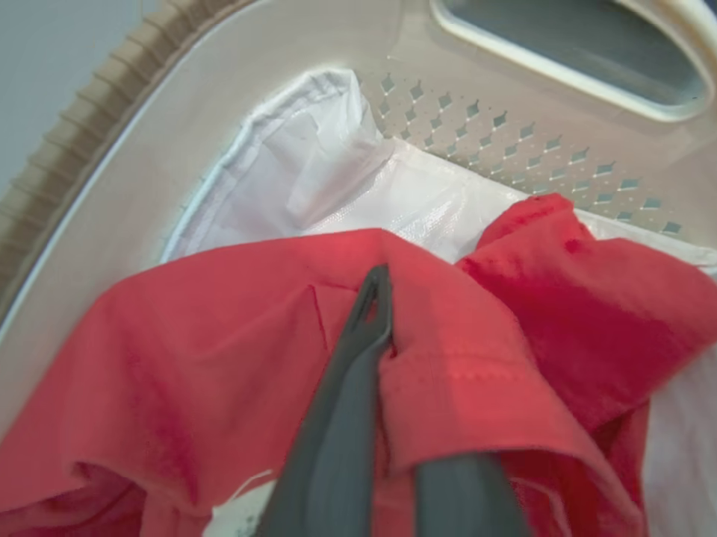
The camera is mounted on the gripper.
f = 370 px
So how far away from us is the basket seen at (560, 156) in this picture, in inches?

approx. 6.1 inches

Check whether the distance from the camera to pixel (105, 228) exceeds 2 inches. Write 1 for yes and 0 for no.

1

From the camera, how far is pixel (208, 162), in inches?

approx. 5.4 inches

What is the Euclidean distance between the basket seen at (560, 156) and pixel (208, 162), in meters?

approx. 0.149 meters

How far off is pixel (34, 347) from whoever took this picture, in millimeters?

approx. 100 millimeters

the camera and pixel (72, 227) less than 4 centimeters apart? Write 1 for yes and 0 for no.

0

